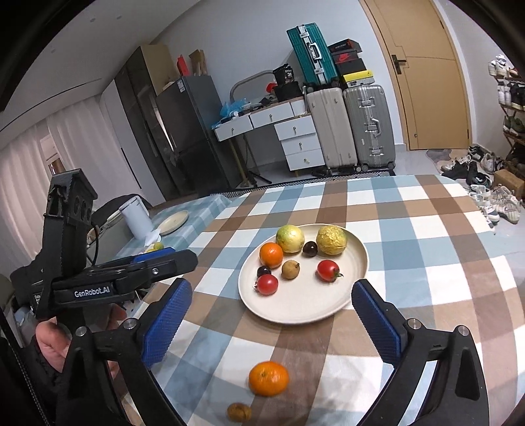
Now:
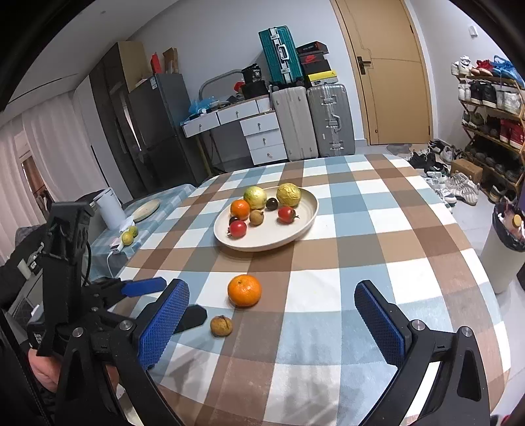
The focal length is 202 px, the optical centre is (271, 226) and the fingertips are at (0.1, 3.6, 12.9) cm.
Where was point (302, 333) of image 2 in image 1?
out of view
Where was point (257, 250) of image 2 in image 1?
[288, 322]
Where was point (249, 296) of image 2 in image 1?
[273, 388]
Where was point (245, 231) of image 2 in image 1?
[276, 287]
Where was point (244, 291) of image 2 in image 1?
[268, 385]
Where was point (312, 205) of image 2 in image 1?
[361, 258]
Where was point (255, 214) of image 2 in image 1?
[289, 267]
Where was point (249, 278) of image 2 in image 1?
[275, 368]
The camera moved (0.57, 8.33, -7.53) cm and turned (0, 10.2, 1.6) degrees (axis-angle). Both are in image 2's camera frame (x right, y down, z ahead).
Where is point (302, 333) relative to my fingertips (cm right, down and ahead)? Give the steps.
In image 1: out of view, so can't triangulate
Estimated depth ≈ 19.5 cm
Right of the camera ≈ 3.3 cm
Down from the camera ≈ 11.6 cm
From the fingertips = (right, down, depth) − fingertips = (3.3, 11.6, 19.5) − (0.1, 3.6, 12.9) = (3.2, 8.0, 6.6) cm
Between the fingers? no
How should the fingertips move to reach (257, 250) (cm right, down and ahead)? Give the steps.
In image 1: (288, 322)
Lens distortion: too large to triangulate
Estimated depth ≈ 30.1 cm
Right of the camera = (x − centre x) × depth ÷ focal length = (257 − 271) × 30.1 ÷ 202 = -2.1 cm
Down from the camera = (y − centre y) × depth ÷ focal length = (250 − 226) × 30.1 ÷ 202 = 3.6 cm
From the fingertips = (right, down, depth) − fingertips = (-2.1, 3.6, 30.1) − (0.1, 3.6, 12.9) = (-2.2, 0.0, 17.2) cm
Between the fingers? no
